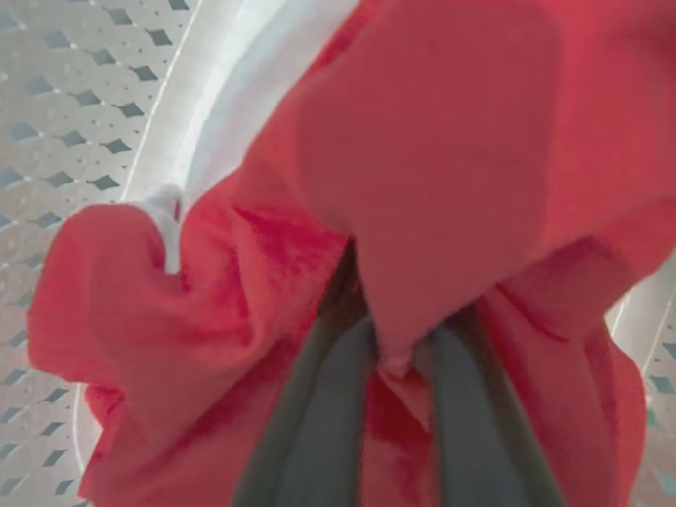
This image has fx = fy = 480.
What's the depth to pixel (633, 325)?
17.0 centimeters.
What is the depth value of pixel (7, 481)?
14.6 centimeters.
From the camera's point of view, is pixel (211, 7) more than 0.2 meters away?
No.
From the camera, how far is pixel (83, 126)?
12.7 centimeters.
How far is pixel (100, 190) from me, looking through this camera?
14.5 centimeters.
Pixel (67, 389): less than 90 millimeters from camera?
No.
